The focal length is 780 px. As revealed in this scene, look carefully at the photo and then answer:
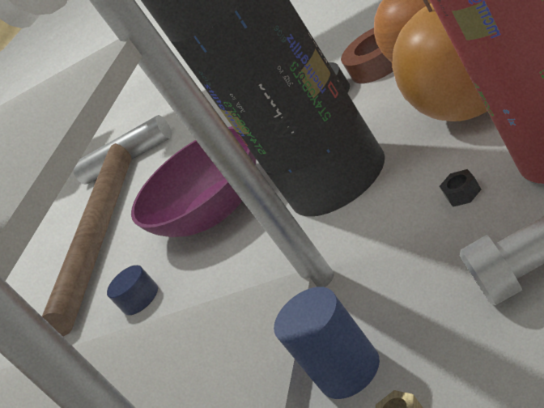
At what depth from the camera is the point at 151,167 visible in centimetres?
76.5

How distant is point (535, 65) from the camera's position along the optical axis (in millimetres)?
375

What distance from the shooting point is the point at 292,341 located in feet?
1.222

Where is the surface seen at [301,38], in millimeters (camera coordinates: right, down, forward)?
(18, -102, 480)

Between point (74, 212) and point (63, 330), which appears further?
point (74, 212)

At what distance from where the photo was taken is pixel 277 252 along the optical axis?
52.5 cm

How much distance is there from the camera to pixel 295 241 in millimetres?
450

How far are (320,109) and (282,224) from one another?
8.9 cm

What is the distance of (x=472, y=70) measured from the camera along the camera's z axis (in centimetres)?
39.3

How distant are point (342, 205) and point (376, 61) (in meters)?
0.158

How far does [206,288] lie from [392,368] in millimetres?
187

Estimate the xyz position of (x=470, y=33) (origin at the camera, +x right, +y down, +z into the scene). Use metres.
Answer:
(0.095, -0.081, 0.373)

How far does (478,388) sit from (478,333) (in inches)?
1.26

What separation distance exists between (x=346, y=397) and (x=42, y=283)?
397mm

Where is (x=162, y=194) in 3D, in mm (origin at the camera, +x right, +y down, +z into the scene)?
(-91, -8, 647)

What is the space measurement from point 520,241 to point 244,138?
206mm

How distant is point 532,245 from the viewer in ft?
1.201

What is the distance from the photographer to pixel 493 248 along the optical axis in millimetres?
366

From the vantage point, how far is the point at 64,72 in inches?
15.92
